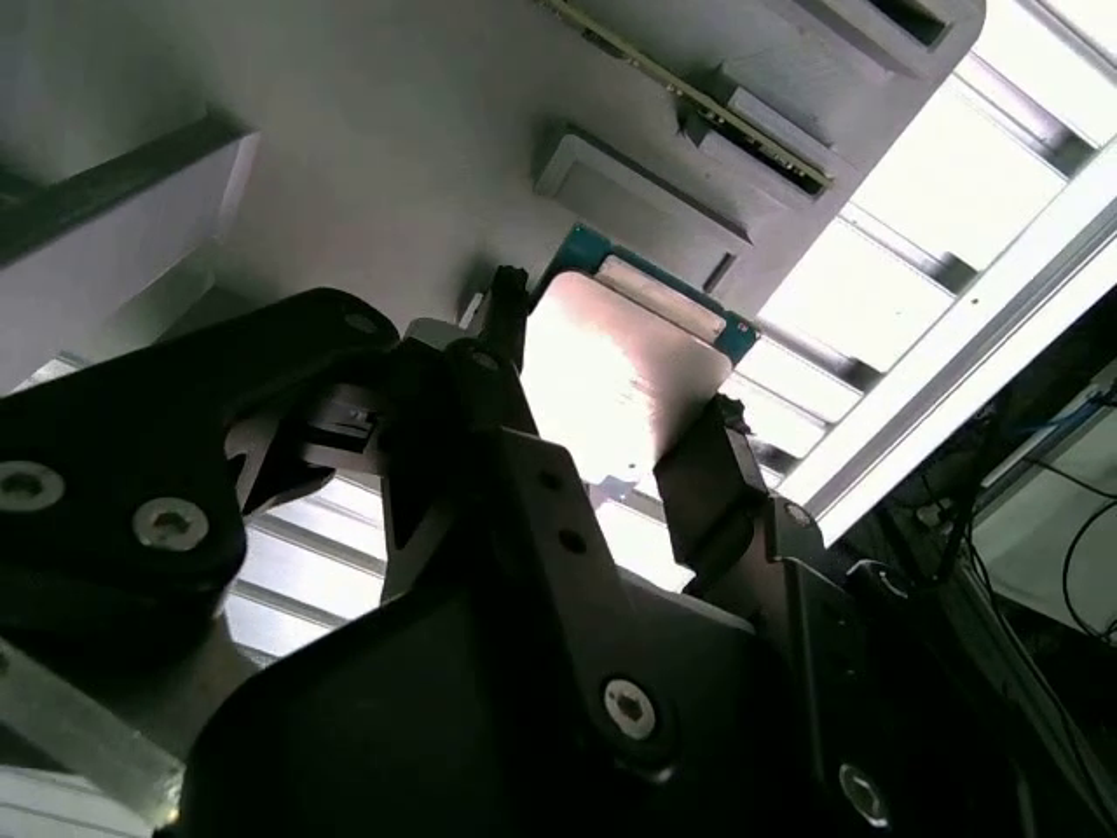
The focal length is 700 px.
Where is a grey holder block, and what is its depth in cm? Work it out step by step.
Pixel: (587, 175)
Endpoints: (550, 156), (731, 265)
Size in pixels = sqrt((731 - 550)^2 + (265 - 156)^2) = 211 px
Real size: about 5.5 cm
Depth = focal length * real size / size in pixels = 700 * 5.5 / 211 = 18.2 cm
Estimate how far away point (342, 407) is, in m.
0.102
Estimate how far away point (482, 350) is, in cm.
11.3
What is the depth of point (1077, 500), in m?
1.150
